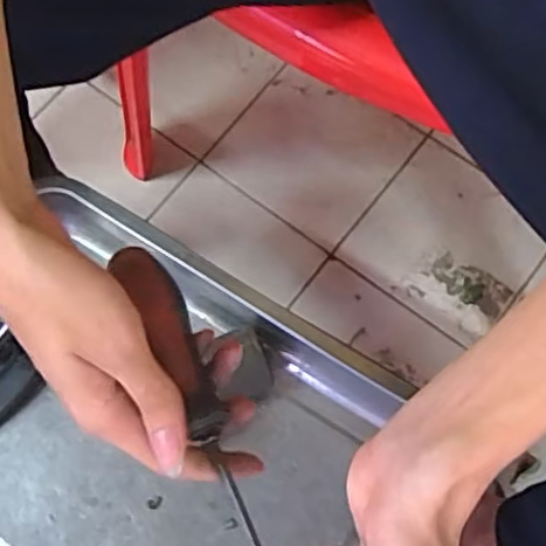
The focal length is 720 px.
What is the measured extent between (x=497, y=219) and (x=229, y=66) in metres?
0.391

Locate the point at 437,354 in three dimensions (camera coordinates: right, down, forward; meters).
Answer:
(0.188, 0.096, 0.825)

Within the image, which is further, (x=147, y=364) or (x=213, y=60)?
(x=213, y=60)

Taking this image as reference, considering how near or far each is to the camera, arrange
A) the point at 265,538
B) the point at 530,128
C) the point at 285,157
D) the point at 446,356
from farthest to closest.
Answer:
1. the point at 285,157
2. the point at 446,356
3. the point at 265,538
4. the point at 530,128

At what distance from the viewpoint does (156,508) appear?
50.0cm

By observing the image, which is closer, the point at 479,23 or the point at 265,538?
the point at 479,23

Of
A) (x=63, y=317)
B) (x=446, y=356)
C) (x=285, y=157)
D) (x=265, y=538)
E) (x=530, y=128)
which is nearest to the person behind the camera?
(x=63, y=317)

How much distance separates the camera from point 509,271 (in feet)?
2.841

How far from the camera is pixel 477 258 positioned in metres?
0.873

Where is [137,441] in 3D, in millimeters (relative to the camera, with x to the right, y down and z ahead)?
(-60, 74, 306)

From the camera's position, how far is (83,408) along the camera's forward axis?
0.296m

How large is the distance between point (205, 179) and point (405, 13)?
543mm

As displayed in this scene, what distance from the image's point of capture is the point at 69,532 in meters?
0.494

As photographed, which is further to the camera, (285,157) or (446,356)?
(285,157)

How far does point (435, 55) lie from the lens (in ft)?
1.262

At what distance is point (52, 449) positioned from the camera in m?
0.515

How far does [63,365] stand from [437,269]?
64.9cm

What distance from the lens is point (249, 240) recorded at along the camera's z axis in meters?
0.885

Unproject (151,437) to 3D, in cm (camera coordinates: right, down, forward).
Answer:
(-5.3, 7.3, 30.7)

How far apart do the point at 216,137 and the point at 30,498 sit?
55.4 centimetres

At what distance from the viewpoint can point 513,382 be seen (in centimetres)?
27.9

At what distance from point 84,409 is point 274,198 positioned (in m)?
0.639

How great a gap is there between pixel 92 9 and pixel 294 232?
0.468 m
